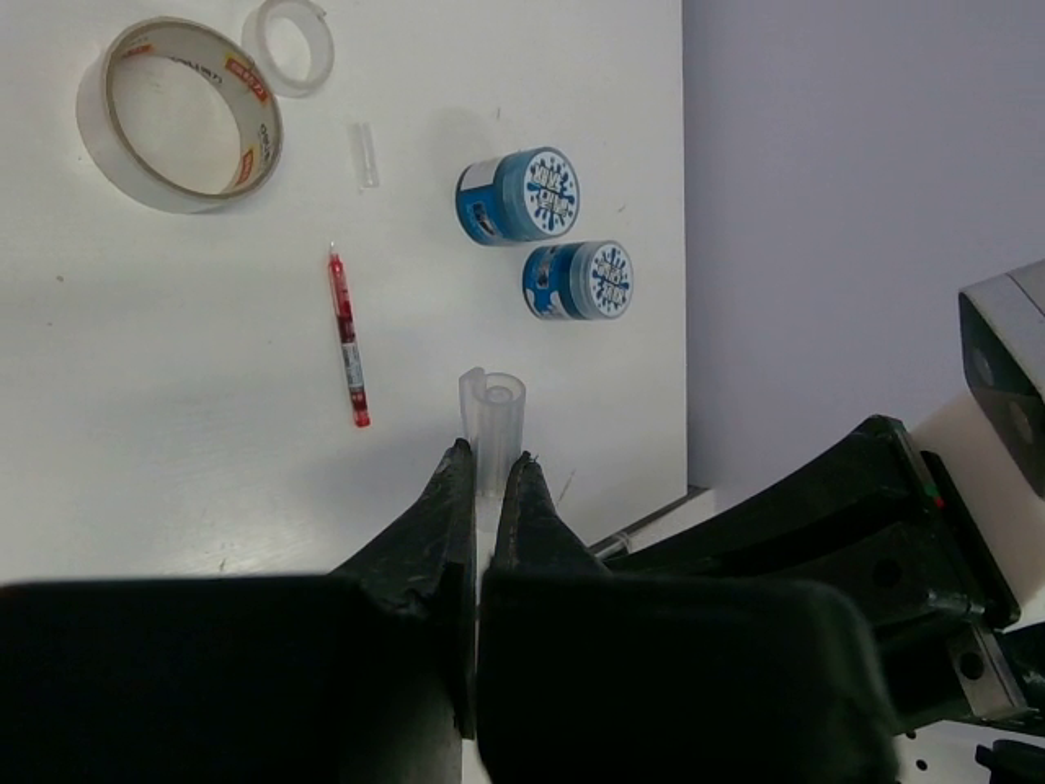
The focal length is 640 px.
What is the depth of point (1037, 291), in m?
0.139
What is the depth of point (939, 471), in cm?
17.5
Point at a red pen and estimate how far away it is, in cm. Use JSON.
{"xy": [346, 343], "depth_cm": 42.3}
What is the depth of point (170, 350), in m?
0.349
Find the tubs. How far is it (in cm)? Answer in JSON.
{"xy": [520, 196], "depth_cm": 44.1}
